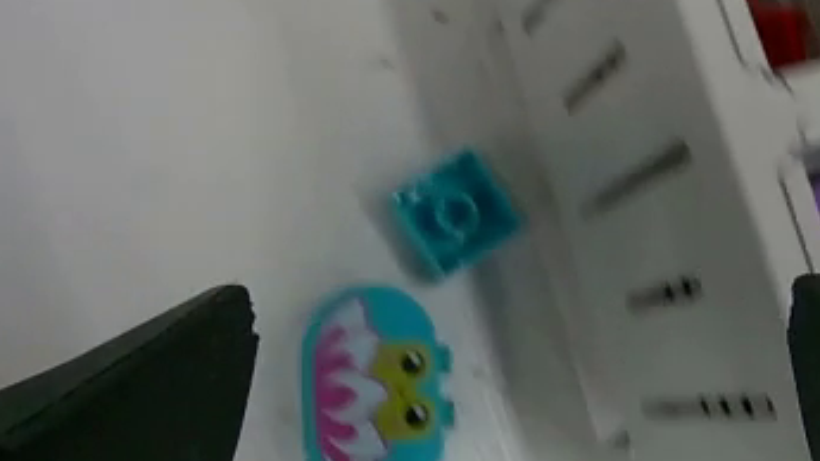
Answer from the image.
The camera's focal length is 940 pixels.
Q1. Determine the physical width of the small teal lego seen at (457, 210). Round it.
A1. 3 cm

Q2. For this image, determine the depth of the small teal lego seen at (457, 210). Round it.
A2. 30 cm

